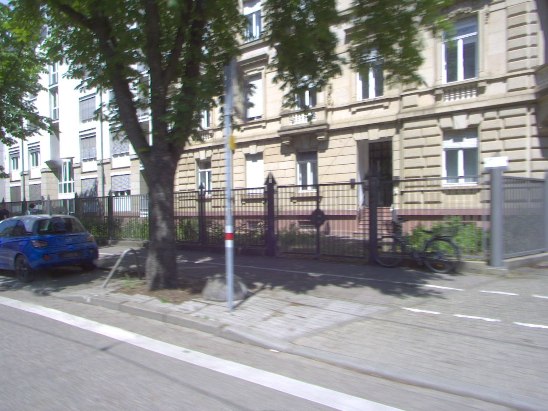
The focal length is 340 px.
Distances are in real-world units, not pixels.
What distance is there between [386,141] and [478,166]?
430 centimetres

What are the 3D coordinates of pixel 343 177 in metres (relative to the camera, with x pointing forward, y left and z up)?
(14.76, -3.02, 1.19)

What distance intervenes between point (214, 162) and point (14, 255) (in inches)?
454

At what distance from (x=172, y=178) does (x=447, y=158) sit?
36.8 ft

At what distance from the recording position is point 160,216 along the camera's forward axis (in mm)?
5956

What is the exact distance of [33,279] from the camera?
299 inches

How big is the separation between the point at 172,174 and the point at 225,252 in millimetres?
4740

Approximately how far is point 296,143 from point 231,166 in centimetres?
392

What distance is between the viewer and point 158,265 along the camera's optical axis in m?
5.88

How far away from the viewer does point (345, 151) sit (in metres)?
14.7

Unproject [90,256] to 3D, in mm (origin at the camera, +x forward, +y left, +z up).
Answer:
(8409, 4642, -1237)

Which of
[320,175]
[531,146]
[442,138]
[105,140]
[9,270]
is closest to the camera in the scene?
[9,270]

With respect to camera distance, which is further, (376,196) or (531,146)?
(531,146)

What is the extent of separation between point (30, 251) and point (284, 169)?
11.0 meters

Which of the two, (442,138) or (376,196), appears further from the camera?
(442,138)

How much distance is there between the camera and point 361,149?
50.9ft

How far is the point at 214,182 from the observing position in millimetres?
18319

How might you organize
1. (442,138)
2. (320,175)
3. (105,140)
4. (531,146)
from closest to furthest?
(531,146), (442,138), (320,175), (105,140)

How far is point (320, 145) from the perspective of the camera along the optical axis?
50.3 ft

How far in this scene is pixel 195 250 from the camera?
1112 centimetres

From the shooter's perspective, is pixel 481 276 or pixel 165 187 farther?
pixel 481 276

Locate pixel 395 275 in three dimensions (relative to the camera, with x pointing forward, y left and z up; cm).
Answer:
(710, -255, -141)

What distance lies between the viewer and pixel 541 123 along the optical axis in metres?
11.2
